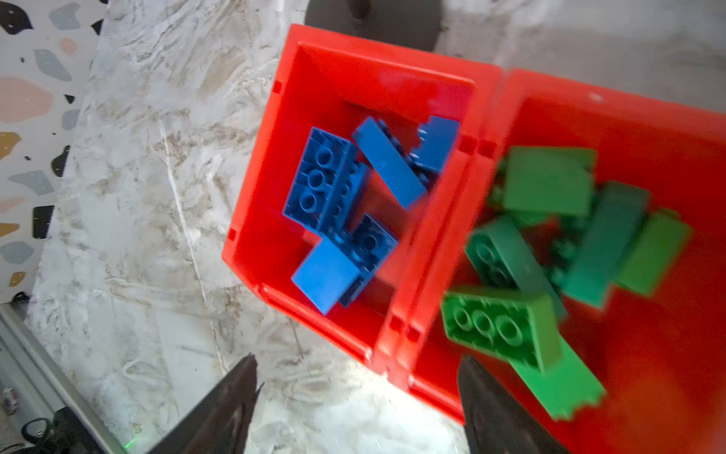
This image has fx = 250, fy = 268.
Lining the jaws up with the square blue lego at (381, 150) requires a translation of 19 millimeters to the right and 51 millimeters up.
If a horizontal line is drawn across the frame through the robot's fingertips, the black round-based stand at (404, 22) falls above it.
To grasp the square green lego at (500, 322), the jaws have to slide right.
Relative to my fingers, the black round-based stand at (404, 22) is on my right.
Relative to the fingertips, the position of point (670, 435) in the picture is lower.
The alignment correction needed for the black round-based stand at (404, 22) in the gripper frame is 37 millimeters to the right and 128 millimeters up.
